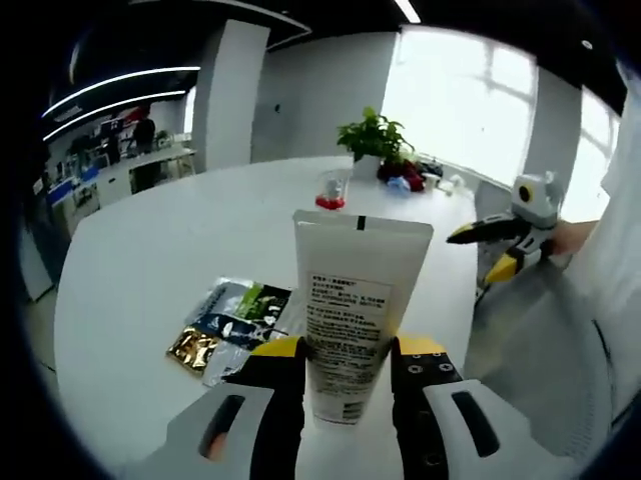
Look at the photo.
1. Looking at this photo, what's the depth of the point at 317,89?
It's roughly 223.3 cm from the lens.
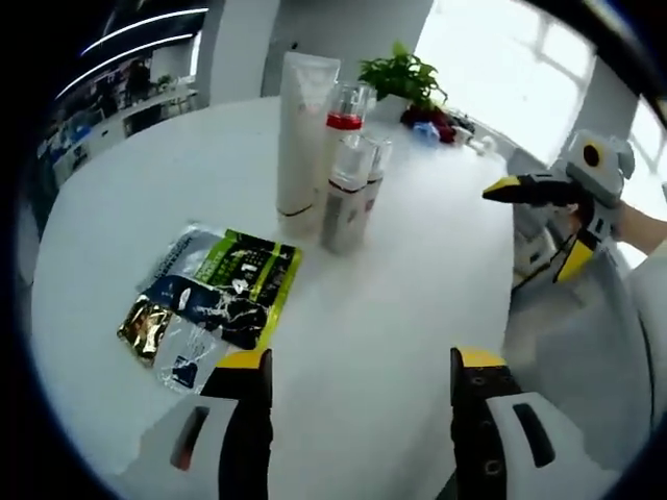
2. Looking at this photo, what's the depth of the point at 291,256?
It's roughly 22.3 cm from the lens.
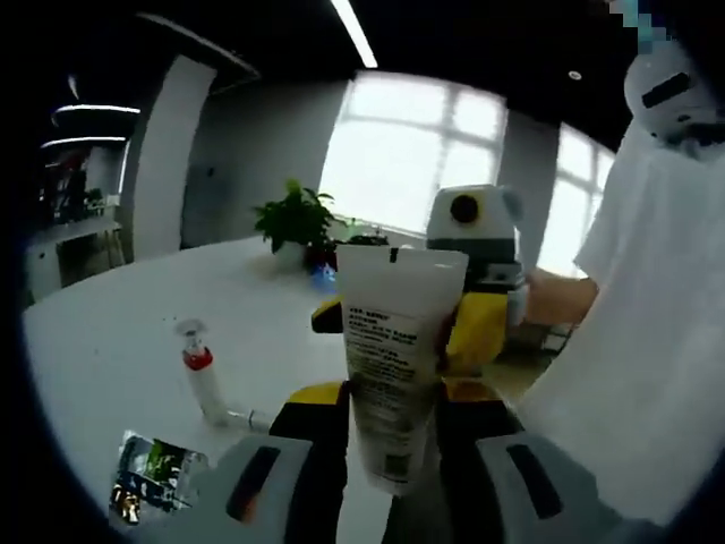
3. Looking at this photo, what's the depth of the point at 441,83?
It's roughly 179.2 cm from the lens.
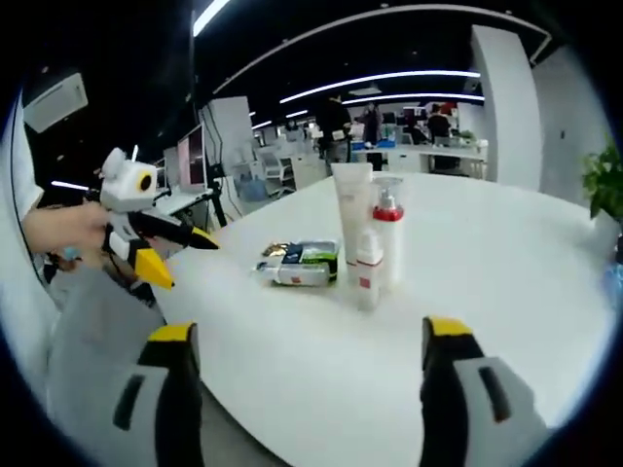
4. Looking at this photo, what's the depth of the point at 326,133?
It's roughly 225.5 cm from the lens.
